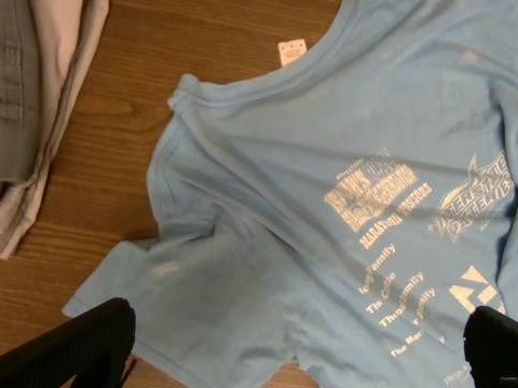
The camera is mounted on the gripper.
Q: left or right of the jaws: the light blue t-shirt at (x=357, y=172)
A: right
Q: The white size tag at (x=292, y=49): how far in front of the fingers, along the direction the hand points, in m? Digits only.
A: 0.291
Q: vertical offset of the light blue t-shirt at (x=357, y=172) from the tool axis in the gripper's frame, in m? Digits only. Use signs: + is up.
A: -0.060
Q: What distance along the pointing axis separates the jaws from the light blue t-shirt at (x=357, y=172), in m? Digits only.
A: 0.248
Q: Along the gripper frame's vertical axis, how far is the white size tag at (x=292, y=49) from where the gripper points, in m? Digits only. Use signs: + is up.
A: 0.051
